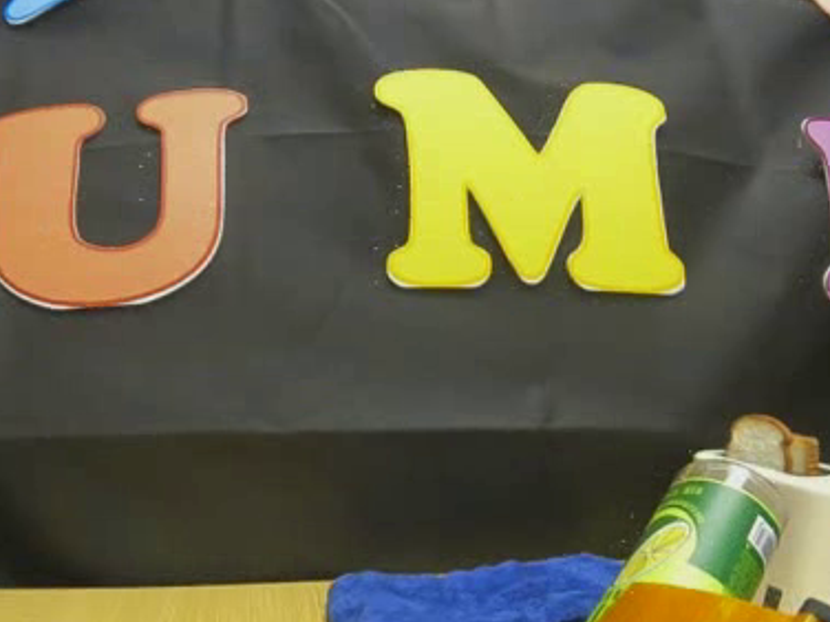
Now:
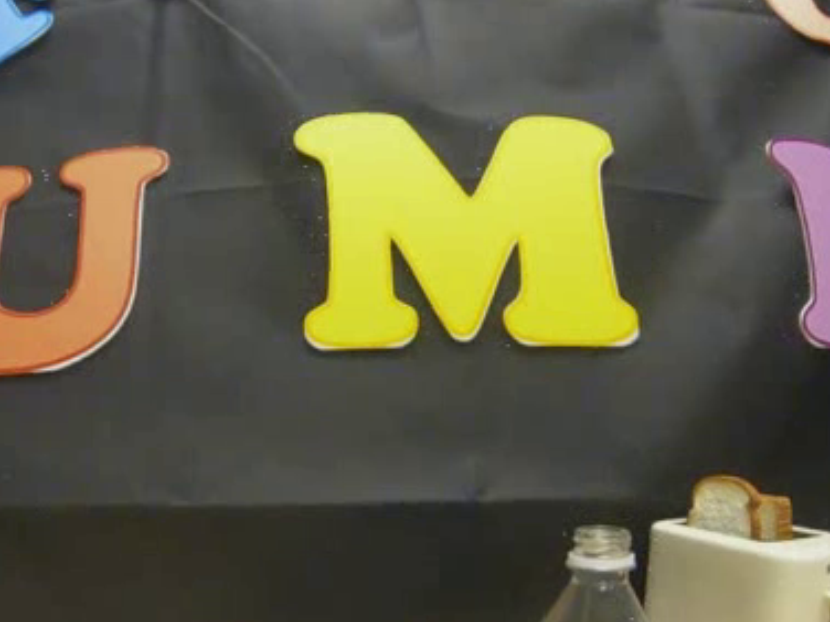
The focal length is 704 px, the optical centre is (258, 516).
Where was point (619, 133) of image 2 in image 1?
[671, 102]
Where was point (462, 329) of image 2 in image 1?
[530, 273]
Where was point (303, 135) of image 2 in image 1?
[382, 87]
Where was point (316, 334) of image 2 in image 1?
[398, 272]
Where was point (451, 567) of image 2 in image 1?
[519, 491]
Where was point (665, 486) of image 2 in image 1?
[705, 420]
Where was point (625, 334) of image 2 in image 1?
[674, 283]
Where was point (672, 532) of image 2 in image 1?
[714, 465]
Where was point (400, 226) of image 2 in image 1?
[475, 176]
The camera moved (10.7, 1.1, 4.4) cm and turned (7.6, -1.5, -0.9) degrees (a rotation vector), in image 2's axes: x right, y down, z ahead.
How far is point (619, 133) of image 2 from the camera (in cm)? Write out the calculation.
In image 1: (671, 102)
Lens distortion: too large to triangulate
Estimated depth ≈ 56.9 cm
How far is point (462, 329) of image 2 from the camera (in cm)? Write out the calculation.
In image 1: (530, 273)
Lens distortion: too large to triangulate
Estimated depth ≈ 61.8 cm
